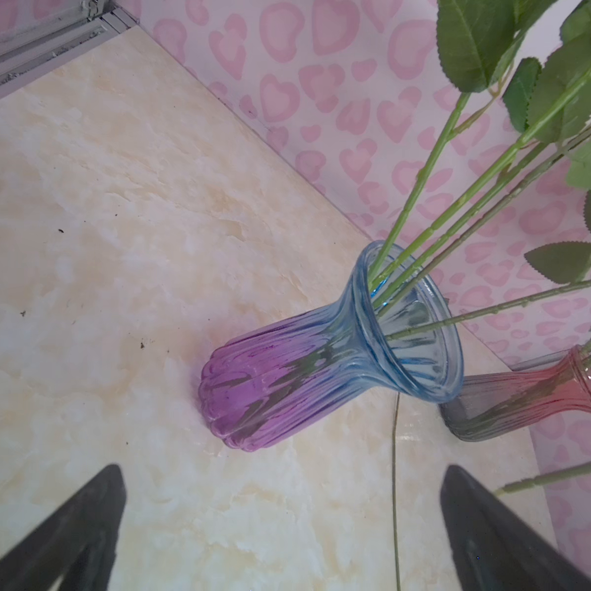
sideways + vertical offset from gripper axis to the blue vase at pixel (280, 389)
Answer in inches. right: 0.1 in and down: 3.4 in
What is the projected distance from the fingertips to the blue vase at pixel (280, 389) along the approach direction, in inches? 5.3 in
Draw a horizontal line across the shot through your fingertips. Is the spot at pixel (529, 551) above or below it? below
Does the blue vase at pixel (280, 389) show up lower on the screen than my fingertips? no
